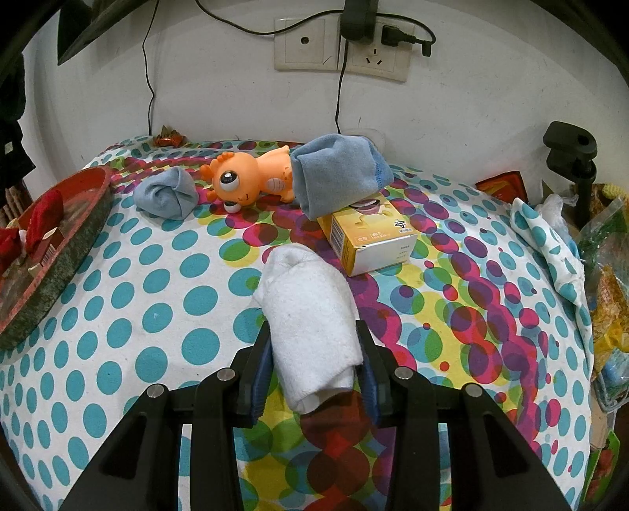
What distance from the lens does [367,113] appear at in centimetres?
26.0

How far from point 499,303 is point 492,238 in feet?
0.293

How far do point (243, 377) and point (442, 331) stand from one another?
12.4cm

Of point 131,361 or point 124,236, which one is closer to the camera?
point 131,361

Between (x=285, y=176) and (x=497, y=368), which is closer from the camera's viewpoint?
(x=497, y=368)

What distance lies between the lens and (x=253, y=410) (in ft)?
0.221

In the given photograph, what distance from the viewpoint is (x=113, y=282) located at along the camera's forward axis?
15.2cm

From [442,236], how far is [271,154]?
0.171 meters

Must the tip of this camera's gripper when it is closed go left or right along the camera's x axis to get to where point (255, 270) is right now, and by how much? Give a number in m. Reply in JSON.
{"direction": "left", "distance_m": 0.041}

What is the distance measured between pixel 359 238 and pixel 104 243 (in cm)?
24.8

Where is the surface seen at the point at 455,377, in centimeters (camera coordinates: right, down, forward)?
(8.5, 6.6, 11.6)

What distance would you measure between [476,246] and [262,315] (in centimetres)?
20.0

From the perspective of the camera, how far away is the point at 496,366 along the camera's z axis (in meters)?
0.117

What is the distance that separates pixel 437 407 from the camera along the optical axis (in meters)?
0.064

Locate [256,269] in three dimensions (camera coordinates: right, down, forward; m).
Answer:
(-0.039, 0.002, 0.168)

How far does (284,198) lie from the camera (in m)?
0.216

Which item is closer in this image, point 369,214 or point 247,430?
point 247,430

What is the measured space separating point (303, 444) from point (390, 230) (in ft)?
0.454

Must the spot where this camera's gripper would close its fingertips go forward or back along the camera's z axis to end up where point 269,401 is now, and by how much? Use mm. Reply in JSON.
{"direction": "back", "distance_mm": 19}

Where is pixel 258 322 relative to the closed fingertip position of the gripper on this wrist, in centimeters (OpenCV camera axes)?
(-3.4, -0.4, 1.2)

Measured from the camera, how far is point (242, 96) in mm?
282

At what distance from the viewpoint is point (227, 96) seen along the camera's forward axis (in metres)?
0.284

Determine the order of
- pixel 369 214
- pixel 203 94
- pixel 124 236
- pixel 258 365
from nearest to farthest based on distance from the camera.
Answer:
pixel 258 365
pixel 369 214
pixel 124 236
pixel 203 94

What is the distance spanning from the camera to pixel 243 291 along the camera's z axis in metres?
0.156

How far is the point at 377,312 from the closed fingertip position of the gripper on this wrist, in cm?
4.5

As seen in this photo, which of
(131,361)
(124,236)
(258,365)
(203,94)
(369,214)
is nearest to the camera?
(258,365)

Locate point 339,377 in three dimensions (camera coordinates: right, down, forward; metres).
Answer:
(0.010, 0.040, 0.082)
